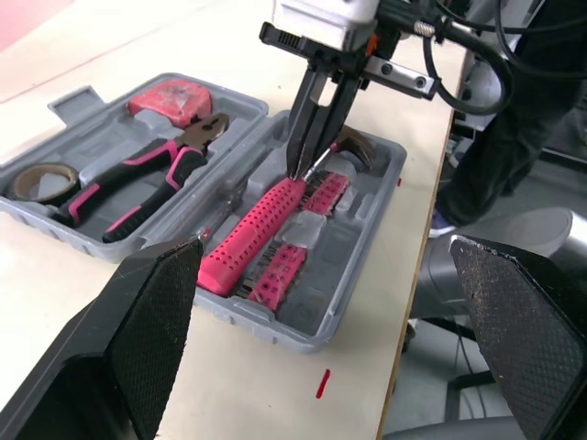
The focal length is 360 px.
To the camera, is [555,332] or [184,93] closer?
[555,332]

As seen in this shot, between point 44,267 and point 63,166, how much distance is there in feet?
0.265

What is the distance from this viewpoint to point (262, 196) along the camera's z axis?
0.242 m

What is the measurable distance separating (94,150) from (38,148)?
36mm

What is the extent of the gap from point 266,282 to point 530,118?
1.059m

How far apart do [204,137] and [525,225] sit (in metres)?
0.344

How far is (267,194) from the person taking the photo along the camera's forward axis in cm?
24.2

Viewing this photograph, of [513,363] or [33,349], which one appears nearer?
[513,363]

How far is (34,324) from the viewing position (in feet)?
0.613

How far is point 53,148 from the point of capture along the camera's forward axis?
26.1cm

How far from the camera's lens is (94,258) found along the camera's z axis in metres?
0.217

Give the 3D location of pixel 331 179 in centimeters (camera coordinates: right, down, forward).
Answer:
(2.9, -2.9, 27.3)

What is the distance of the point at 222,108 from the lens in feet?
1.090

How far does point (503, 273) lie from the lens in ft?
0.260

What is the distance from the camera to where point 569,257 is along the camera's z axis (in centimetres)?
33.9

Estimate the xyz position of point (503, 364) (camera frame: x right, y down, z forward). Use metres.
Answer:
(0.046, 0.032, 0.077)

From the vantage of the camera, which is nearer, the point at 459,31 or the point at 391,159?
the point at 459,31
